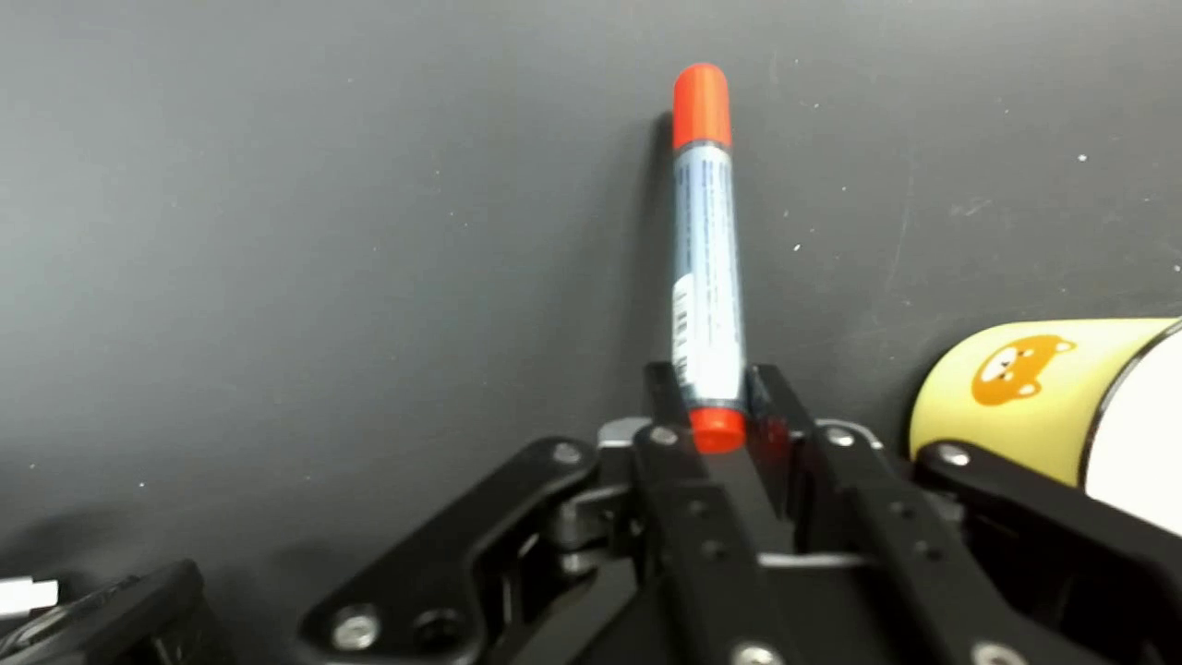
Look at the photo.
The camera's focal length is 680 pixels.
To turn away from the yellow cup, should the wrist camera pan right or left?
left
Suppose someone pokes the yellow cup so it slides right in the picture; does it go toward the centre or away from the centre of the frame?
away from the centre
